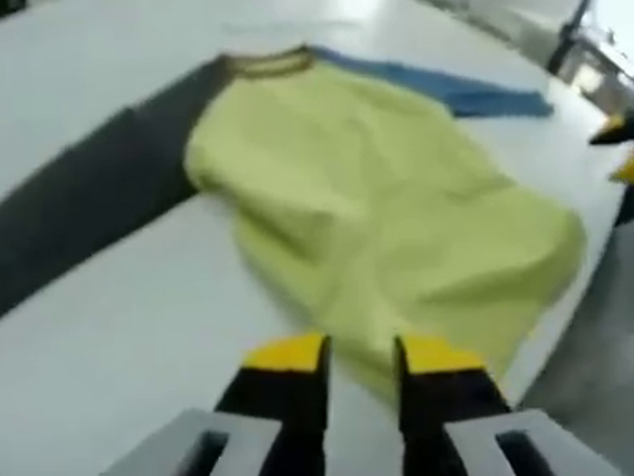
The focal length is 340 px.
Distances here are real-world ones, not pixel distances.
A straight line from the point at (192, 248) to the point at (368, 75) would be 327 millimetres long.
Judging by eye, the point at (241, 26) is 466 millimetres from the camera.
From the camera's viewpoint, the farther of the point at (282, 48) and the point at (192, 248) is the point at (282, 48).
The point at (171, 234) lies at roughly 219 millimetres from the camera.
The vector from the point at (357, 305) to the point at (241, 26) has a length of 491 millimetres.
